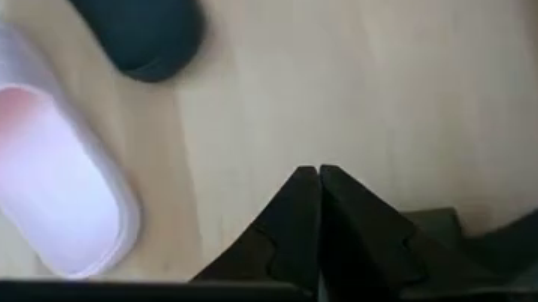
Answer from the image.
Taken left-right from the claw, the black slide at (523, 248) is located 4 inches right.
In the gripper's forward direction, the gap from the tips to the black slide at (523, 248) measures 4 inches.
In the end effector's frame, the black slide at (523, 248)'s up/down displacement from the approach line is 4 inches down.
